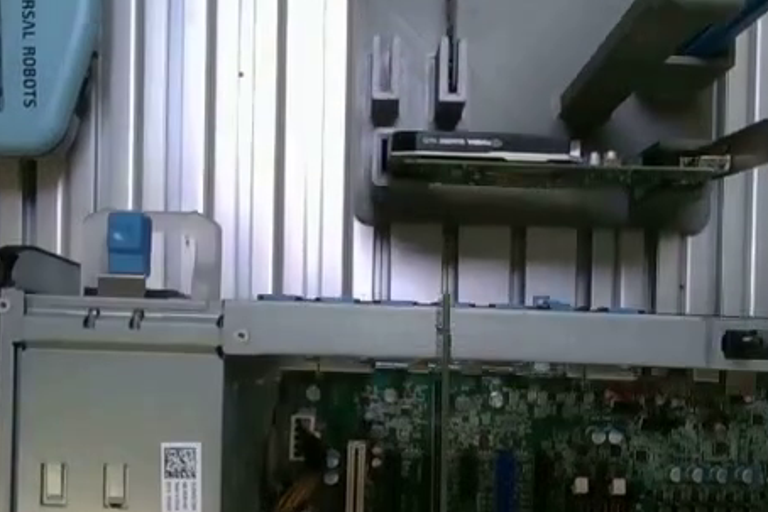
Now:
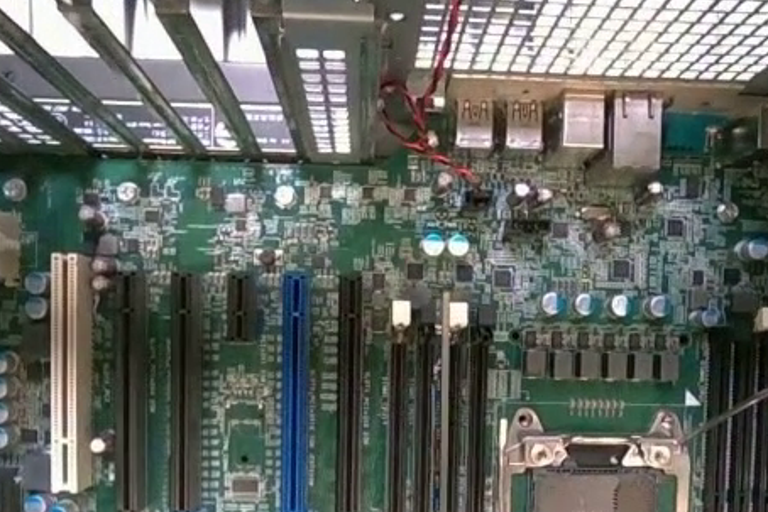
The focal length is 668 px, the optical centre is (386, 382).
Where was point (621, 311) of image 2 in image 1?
[723, 480]
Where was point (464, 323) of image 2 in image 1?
[622, 493]
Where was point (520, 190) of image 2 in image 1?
[657, 399]
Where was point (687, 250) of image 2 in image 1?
[765, 435]
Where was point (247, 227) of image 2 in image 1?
[470, 419]
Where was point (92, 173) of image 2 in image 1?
[365, 381]
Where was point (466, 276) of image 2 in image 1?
[616, 453]
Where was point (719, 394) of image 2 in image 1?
out of view
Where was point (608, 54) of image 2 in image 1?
hidden
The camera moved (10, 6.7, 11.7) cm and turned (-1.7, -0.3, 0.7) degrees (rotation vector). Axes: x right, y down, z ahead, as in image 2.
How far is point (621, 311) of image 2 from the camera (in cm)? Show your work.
Same point in image 1: (723, 480)
Lens distortion: small
With the camera's turn undone = (723, 480) rotated by (1.7, 0.3, -0.7) degrees = (727, 456)
Disparity in y = 456 − 311 = 145 px
Pixels from centre = 456 − 382 = 74 px
Depth = (focal length × move down − pixels from centre × move ahead) / disparity = (668 × 6.7 − 74 × 11.7) / 145 = (4475.6 − 865.8) / 145 = 3609.8 / 145 = 24.9 cm
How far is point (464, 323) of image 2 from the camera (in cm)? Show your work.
Same point in image 1: (622, 493)
Lens distortion: small
With the camera's turn undone = (622, 493) rotated by (1.7, 0.3, -0.7) degrees = (626, 470)
Disparity in x = 626 − 464 = 162 px
Pixels from centre = 626 − 386 = 240 px
Depth = (focal length × move right − pixels from centre × move ahead) / disparity = (668 × 10 − 240 × 11.7) / 162 = (6680 − 2808) / 162 = 3872 / 162 = 23.9 cm
